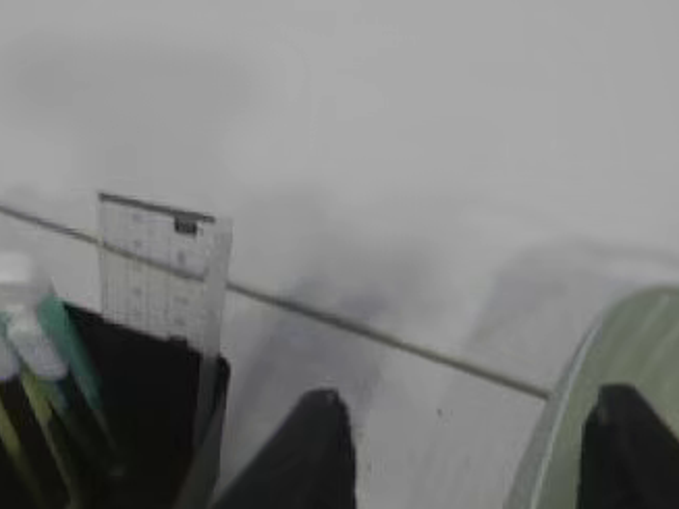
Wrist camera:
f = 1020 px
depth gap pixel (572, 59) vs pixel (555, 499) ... 10.8 cm
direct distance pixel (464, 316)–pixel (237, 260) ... 9.1 cm
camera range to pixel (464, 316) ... 40.4 cm
